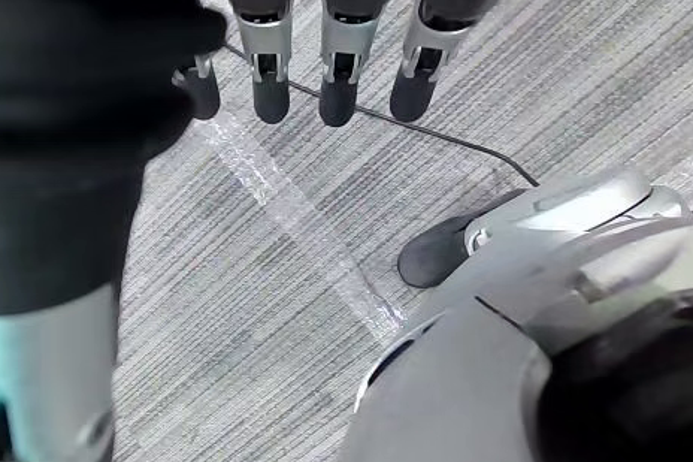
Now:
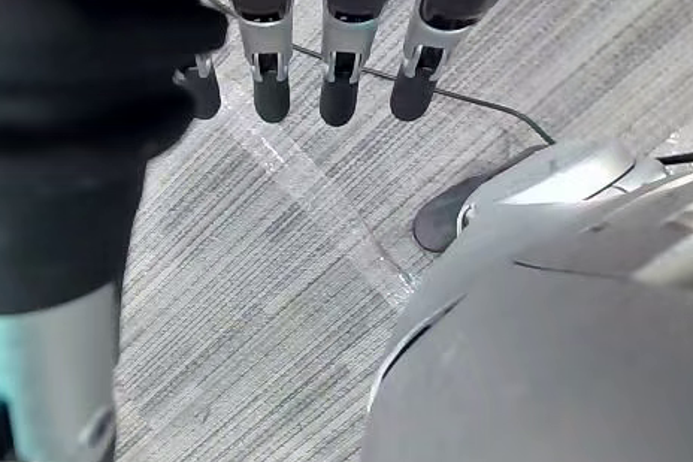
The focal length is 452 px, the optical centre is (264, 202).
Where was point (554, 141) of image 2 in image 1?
[538, 183]
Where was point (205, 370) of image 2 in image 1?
[194, 392]
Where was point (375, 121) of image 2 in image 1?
[364, 159]
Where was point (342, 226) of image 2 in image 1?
[330, 258]
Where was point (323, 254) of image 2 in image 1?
[311, 285]
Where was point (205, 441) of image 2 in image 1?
[192, 461]
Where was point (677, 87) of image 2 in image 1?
[655, 138]
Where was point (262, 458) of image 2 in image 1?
out of view
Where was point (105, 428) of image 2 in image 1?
on the gripper
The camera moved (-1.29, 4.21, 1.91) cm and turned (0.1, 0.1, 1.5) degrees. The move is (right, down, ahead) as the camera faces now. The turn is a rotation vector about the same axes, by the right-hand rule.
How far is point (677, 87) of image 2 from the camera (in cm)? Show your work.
Same point in image 1: (655, 138)
Lens distortion: small
Corrected for the turn = (655, 138) rotated by (-0.1, -0.1, -1.5) degrees = (652, 129)
Disparity in y = 129 - 87 = 42 px
Pixels from centre = 129 - 202 = -73 px
Depth = (focal length * move down - pixels from centre * move ahead) / disparity = (452 * 4.21 - (-73) * 1.91) / 42 = (1902.92 - (-139.43)) / 42 = 2042.35 / 42 = 48.6 cm
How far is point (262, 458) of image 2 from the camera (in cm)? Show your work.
Same point in image 1: out of view, so can't triangulate
Estimated depth: about 62.4 cm
